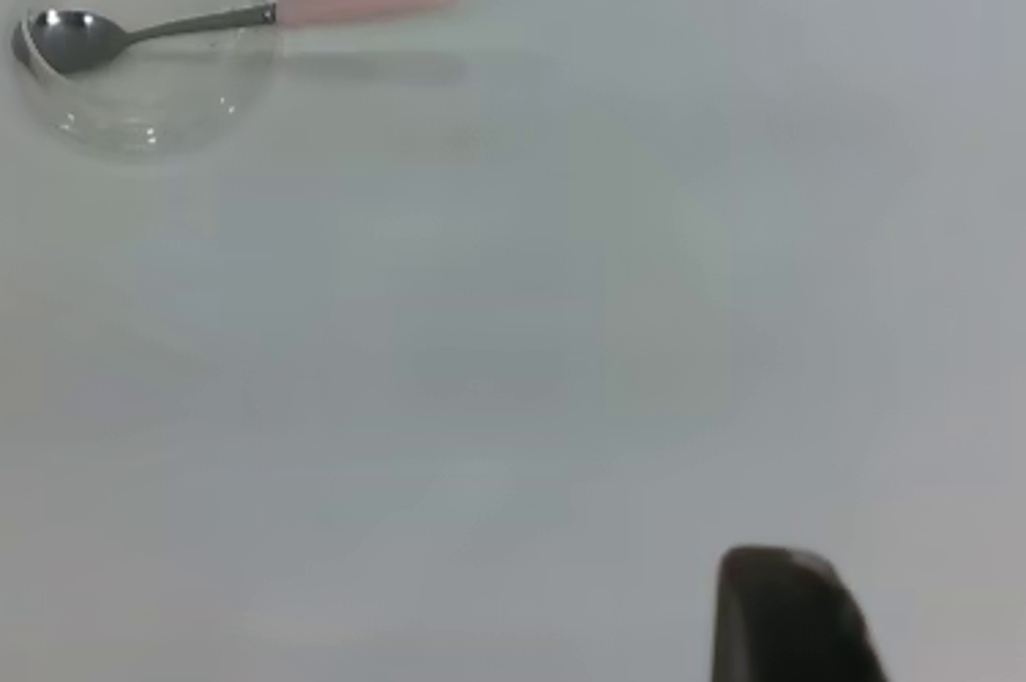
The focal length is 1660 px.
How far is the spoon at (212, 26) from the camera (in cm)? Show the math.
Real span ≈ 14.0 cm
Opposite edges: (35, 44), (450, 3)
Span in pixels = sqrt((450 - 35)^2 + (44 - 3)^2) = 417 px
Distance from the camera = focal length * real span / span in pixels = 1660 * 14.0 / 417 = 55.7 cm
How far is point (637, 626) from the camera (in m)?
0.463
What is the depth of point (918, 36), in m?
0.561
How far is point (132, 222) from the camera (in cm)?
52.3
